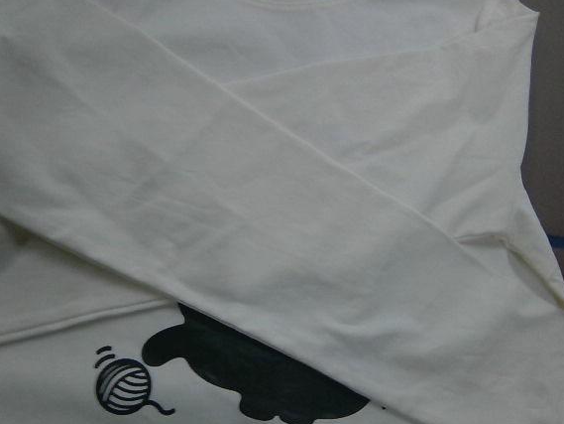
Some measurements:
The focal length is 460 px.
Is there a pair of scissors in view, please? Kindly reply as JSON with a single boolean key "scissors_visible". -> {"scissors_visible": false}
distance camera the surface at x=520, y=418 -> Approximately 30.6 centimetres.
What's the depth to the sleeve at x=295, y=229? -> It's 30.7 centimetres away.
Depth estimate for the surface at x=252, y=353, please. -> Looks like 28.4 centimetres.
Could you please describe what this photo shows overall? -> A white long-sleeved shirt fills most of the view, with its sleeves folded across the front. Near the bottom, part of a dark printed shape and a small drawing of a ball of yarn can be seen. A strip of darker background shows along the right edge.
Tell me the distance between the camera and the surface at x=175, y=221. -> Roughly 29.3 centimetres.
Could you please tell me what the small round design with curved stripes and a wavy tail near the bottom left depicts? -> It depicts a ball of yarn.
